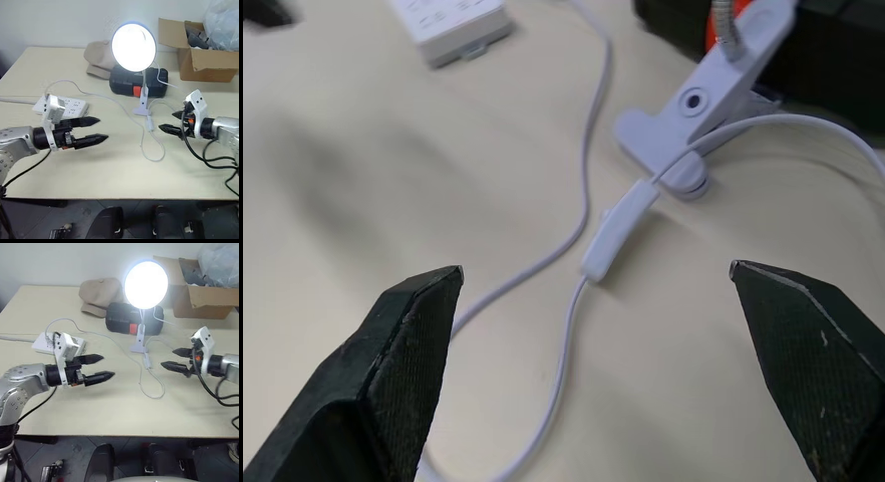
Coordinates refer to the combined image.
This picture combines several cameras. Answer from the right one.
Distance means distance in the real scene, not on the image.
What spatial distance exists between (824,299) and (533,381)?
0.143 metres

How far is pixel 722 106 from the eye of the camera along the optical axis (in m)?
0.222

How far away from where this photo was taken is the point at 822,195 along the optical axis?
0.215 metres

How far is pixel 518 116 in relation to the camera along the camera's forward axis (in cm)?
29.8

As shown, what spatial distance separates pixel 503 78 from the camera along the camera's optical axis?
327 millimetres

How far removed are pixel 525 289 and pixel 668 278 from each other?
2.98 inches

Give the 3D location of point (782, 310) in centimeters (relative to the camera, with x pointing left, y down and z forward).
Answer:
(-4.6, 1.4, 8.0)

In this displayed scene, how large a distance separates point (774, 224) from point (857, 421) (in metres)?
0.170

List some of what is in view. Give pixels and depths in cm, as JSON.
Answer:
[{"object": "switch", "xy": [616, 233], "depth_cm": 21.1}]

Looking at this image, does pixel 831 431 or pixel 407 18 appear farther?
pixel 407 18

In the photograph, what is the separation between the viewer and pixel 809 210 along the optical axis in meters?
0.212

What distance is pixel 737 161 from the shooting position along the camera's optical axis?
0.782 feet

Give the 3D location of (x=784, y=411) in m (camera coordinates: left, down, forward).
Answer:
(-0.045, 0.034, 0.078)

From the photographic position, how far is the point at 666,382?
0.584 feet

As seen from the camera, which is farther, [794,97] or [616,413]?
[794,97]

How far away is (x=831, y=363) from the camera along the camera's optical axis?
6.6cm

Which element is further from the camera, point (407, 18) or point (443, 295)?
point (407, 18)

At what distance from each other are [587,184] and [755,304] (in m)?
0.168
